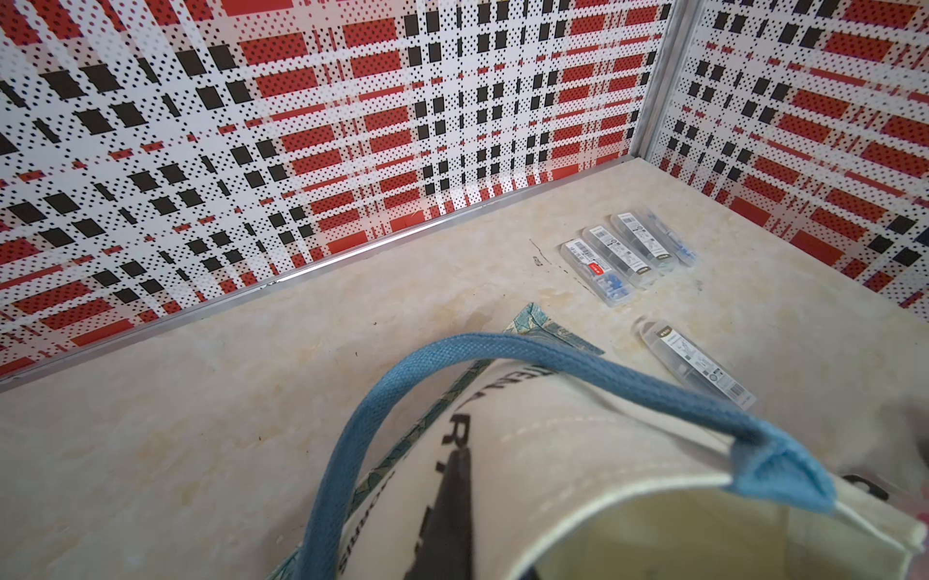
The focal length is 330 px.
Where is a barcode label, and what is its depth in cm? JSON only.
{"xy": [636, 228], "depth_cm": 54.9}
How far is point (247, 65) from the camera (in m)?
0.385
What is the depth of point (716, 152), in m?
0.647
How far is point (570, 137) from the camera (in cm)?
68.6
